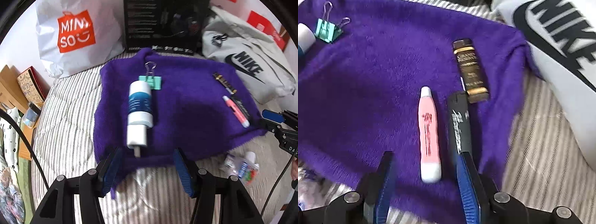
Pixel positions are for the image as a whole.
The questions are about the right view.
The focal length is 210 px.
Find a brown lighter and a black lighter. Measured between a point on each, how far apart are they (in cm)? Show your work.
Brown lighter: pixel (471, 71), depth: about 21.1 cm
Black lighter: pixel (458, 124), depth: about 17.9 cm
Gap across the image: about 5.4 cm
Depth gap = 21.1 - 17.9 = 3.2 cm
Distance = sqrt(gap across the image^2 + depth gap^2) = sqrt(5.4^2 + 3.2^2) = 6.3 cm
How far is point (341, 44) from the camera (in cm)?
25.4
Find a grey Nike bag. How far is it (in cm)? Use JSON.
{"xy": [585, 35], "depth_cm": 13.5}
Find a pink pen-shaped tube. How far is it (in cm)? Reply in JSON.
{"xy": [430, 134], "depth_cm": 17.6}
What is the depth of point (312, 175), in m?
0.158
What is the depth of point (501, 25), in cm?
21.8
